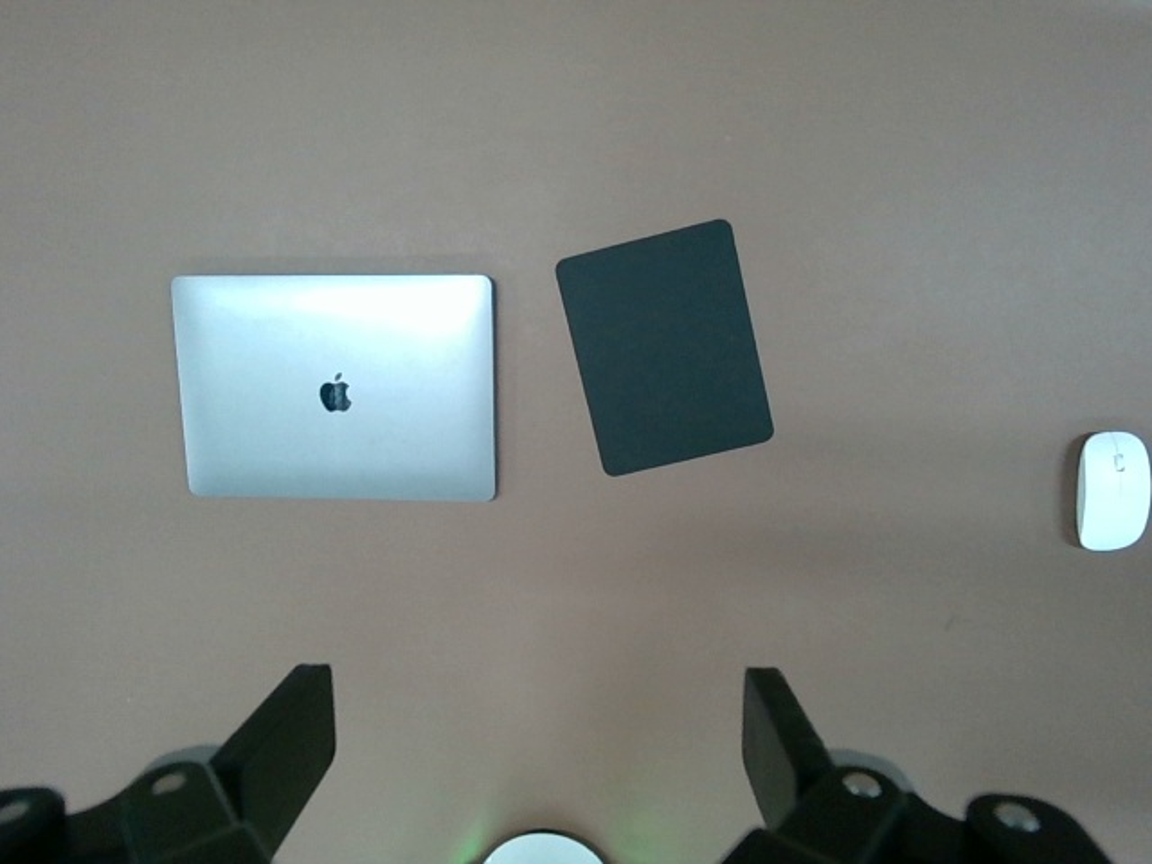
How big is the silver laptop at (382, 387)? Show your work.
Actual size: about 30.5 cm
Endpoints: (180, 387), (494, 387)
Size in pixels = 494 - 180 = 314 px
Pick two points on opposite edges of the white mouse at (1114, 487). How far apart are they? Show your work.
Actual size: about 11.0 cm
Endpoints: (1114, 432), (1114, 549)
Size in pixels = 549 - 432 = 117 px
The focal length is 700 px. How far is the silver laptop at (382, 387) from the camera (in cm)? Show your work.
Depth = focal length * actual size / size in pixels = 700 * 30.5 / 314 = 68.0 cm
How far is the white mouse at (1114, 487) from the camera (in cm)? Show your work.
Depth = focal length * actual size / size in pixels = 700 * 11.0 / 117 = 65.8 cm
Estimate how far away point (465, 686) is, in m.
0.708
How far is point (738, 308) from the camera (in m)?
0.638
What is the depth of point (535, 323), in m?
0.649
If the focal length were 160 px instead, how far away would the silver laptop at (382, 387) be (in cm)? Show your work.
Depth = focal length * actual size / size in pixels = 160 * 30.5 / 314 = 15.5 cm
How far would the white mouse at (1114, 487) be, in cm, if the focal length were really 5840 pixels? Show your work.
Depth = focal length * actual size / size in pixels = 5840 * 11.0 / 117 = 549.1 cm
